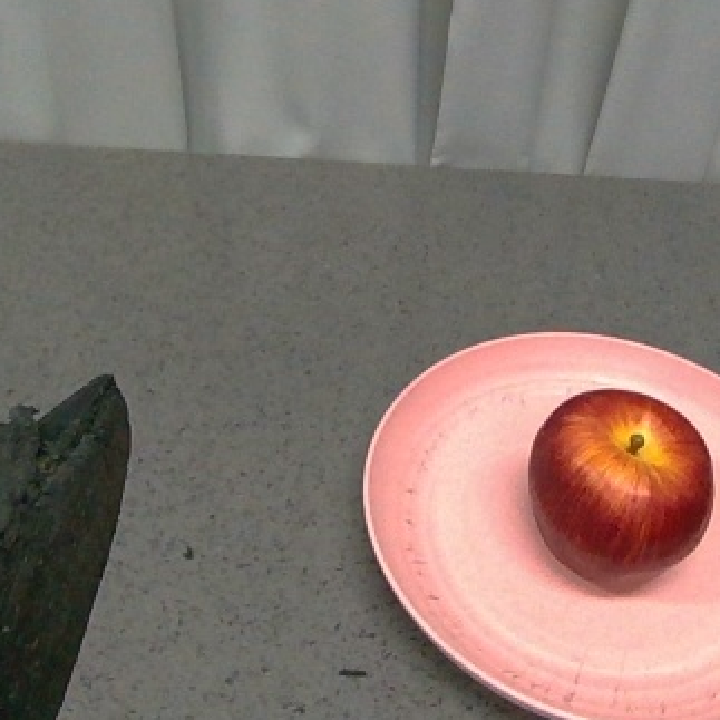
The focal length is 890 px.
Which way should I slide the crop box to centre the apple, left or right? right
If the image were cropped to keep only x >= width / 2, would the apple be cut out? no
